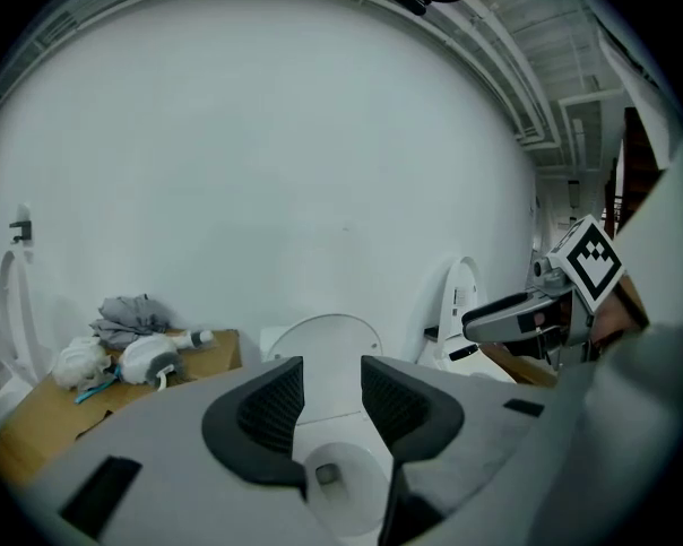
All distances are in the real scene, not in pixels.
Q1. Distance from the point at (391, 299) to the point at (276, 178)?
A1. 68.3 centimetres.

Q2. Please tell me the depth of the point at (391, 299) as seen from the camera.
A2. 77.5 centimetres.

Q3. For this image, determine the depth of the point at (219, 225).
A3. 46.6 centimetres.

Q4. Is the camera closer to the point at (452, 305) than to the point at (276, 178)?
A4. No.

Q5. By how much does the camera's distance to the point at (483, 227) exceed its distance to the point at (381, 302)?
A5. 23.6 centimetres.

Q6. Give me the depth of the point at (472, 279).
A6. 90.9 centimetres.

